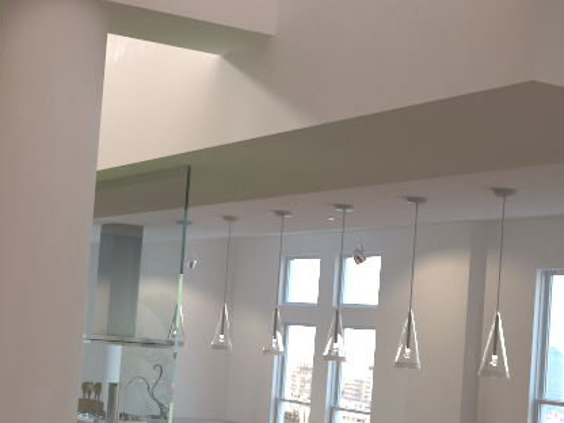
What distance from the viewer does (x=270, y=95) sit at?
12.2 ft

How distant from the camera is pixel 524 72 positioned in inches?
110

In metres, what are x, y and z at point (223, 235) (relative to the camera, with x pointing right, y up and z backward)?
(-0.52, -0.21, -10.63)

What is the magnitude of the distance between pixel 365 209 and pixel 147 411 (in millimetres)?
3598

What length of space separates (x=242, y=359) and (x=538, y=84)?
10.3 metres

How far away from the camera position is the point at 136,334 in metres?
4.67

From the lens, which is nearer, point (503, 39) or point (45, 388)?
point (503, 39)

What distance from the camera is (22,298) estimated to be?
3294 millimetres

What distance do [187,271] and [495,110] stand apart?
9.90m

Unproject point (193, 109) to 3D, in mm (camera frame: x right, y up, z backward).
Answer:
(-308, 352, -4154)

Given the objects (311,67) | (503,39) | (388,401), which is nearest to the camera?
(503,39)

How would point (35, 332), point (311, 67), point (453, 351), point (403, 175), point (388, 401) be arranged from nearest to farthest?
point (35, 332), point (311, 67), point (403, 175), point (453, 351), point (388, 401)

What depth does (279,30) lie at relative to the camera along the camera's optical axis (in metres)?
3.73

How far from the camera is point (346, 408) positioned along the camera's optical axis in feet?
37.1

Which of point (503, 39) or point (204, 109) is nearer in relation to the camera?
point (503, 39)

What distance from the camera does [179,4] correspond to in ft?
11.7

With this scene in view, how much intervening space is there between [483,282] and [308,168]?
18.9 ft

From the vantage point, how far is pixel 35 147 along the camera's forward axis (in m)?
3.34

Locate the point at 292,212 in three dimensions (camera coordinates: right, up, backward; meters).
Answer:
(0.07, -0.01, -8.31)

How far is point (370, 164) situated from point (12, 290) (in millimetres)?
1427

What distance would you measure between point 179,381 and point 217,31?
9.36 m

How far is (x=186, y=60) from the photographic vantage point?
4.24 metres
